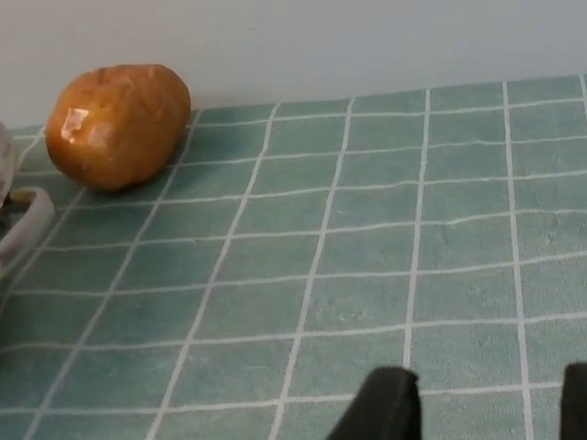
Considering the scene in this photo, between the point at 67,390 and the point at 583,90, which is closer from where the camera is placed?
the point at 67,390

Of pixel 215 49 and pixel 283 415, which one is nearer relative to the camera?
pixel 283 415

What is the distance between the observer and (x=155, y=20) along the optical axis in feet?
1.926

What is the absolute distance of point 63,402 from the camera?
39.8 cm

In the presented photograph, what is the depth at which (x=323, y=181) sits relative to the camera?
51.2cm

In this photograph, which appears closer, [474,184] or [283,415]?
[283,415]

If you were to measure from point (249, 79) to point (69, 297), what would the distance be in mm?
201

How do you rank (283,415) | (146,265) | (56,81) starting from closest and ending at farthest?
(283,415) → (146,265) → (56,81)

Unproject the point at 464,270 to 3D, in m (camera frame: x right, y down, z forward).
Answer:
(0.076, 0.023, 0.418)

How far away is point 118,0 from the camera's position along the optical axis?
58.3cm

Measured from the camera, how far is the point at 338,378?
37.5cm

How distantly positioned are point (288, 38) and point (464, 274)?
8.93 inches

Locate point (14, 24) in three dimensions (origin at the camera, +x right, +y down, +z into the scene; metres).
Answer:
(-0.166, -0.119, 0.605)

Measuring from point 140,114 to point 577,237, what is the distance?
241 millimetres

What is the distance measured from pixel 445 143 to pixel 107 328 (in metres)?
0.207

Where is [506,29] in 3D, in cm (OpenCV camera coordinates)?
(12.7, -11.5, 55.1)

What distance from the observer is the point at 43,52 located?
2.010ft

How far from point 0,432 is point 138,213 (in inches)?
6.24

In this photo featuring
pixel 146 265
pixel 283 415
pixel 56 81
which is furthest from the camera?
pixel 56 81

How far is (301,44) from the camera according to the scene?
1.904 feet

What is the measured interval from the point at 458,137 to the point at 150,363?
0.711 ft

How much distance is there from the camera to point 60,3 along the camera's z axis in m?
0.591

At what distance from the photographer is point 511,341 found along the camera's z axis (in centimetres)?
37.2
